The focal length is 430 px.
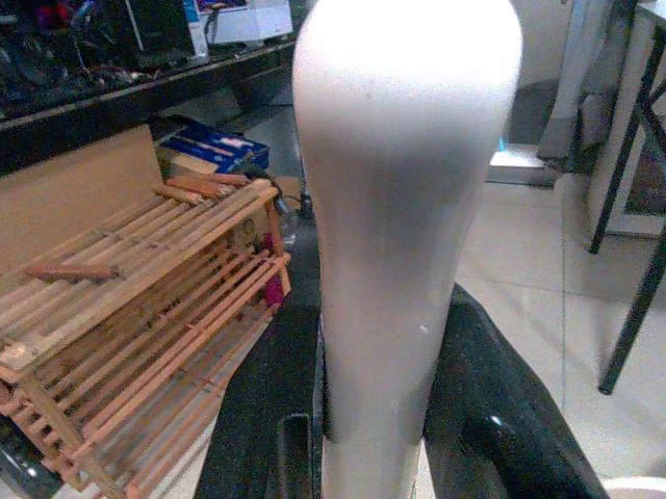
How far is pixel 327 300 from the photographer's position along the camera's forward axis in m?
0.065

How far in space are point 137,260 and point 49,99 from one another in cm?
36.7

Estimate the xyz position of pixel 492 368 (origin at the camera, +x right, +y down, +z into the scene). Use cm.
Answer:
(2.3, 1.7, 6.3)

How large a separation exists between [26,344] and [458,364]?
0.663 meters

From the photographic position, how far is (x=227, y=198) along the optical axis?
88.6 cm

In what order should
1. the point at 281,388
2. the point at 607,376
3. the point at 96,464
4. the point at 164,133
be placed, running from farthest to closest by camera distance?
the point at 164,133
the point at 607,376
the point at 96,464
the point at 281,388

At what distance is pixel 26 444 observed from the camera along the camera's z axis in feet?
2.572

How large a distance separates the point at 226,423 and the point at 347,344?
21mm

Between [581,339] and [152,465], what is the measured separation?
0.953 m

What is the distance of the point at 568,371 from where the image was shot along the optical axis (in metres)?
0.907

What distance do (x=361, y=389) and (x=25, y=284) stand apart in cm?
82.6

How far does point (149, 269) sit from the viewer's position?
697mm

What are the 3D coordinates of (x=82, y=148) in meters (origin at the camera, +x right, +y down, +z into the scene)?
(-0.500, -0.205, 0.838)

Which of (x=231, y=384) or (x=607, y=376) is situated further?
(x=607, y=376)

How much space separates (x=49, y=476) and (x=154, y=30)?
92.1 cm

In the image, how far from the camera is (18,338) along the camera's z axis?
0.610 meters

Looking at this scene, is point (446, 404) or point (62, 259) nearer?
point (446, 404)

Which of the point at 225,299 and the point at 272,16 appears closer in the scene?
the point at 225,299

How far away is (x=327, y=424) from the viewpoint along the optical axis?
80 millimetres

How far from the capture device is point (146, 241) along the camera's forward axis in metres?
0.770

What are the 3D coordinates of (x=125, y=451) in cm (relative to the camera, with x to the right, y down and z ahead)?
(-43.0, 41.1, 86.9)

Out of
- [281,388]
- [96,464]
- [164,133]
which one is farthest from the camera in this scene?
[164,133]

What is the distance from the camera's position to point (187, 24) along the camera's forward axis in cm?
96.9
